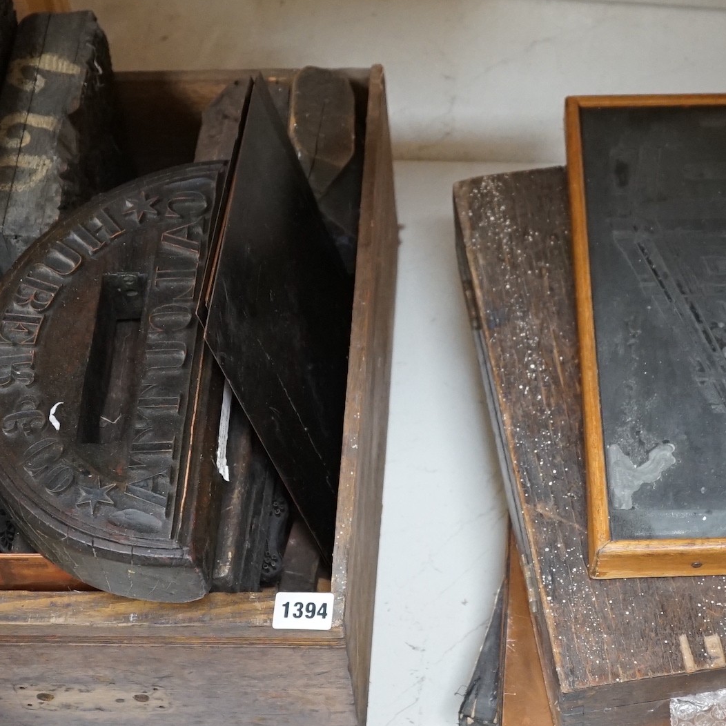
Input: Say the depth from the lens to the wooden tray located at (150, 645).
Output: 113.2 cm
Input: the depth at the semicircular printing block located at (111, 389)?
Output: 119.6 cm
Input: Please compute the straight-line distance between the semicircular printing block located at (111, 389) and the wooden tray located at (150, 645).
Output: 15.7 cm
